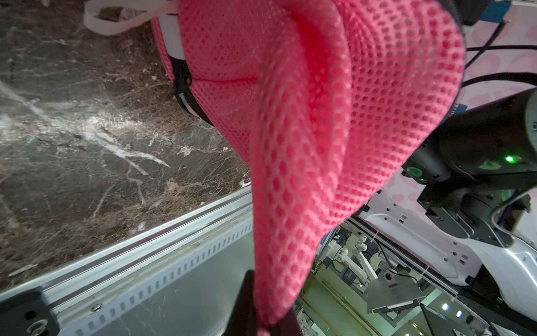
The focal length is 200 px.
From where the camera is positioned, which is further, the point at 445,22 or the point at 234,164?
the point at 234,164

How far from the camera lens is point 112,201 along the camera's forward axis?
0.19 meters

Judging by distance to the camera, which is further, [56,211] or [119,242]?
[119,242]

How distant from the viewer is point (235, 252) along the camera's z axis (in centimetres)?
42.9

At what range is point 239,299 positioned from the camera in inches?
2.91

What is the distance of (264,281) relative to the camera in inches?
2.65

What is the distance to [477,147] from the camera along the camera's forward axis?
6.51 inches

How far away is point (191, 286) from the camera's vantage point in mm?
363

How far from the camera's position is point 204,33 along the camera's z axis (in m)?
0.10

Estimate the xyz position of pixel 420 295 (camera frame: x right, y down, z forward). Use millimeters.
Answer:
(506, 395, 687)

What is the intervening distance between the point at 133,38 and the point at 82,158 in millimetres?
95

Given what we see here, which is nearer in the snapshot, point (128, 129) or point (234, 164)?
point (128, 129)

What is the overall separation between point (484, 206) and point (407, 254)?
272 mm

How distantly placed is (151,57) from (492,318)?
0.56m

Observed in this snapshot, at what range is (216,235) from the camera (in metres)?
0.34

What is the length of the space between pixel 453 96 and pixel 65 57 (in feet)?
0.66

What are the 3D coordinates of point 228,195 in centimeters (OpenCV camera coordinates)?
(-6.5, 4.1, 31.9)
